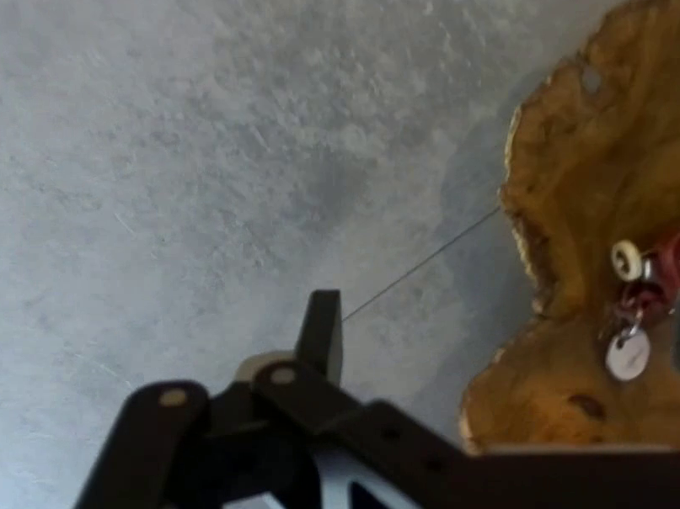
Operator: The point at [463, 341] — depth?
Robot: 33.8 cm
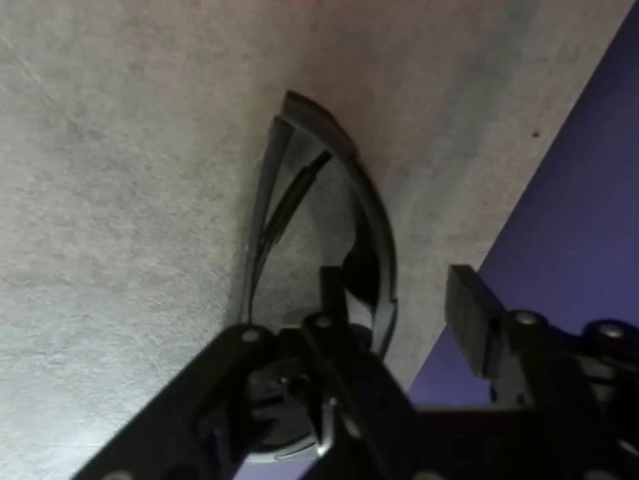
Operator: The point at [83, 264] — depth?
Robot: 14.1 cm
